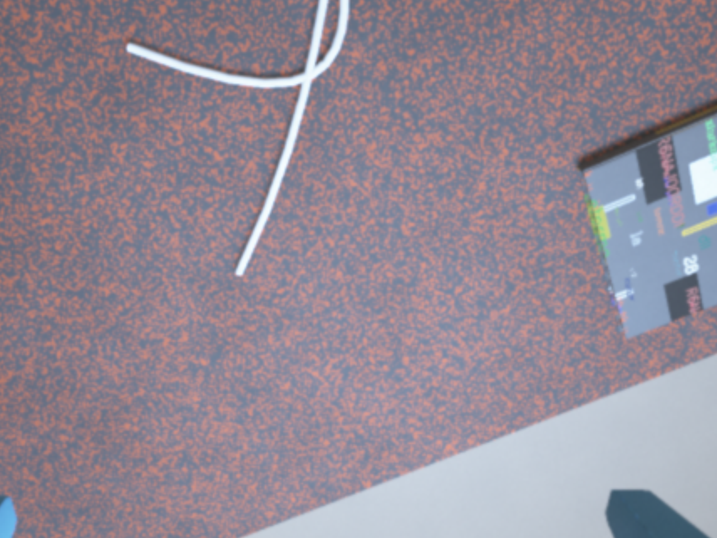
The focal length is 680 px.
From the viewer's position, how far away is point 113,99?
0.353 m

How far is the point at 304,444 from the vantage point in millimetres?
460

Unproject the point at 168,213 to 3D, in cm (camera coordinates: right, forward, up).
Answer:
(-10.8, 38.1, 3.1)

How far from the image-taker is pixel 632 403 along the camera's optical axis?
58.00 inches

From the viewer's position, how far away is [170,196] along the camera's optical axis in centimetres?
37.8

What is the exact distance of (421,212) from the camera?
39.9 cm

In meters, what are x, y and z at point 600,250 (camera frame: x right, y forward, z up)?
(0.144, 0.422, 0.010)

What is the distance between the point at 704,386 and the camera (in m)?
1.475

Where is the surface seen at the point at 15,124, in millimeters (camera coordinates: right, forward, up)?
(-180, 352, 76)

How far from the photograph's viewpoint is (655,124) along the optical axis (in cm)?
39.5

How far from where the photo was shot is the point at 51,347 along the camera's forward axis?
16.02 inches

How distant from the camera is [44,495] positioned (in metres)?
0.453
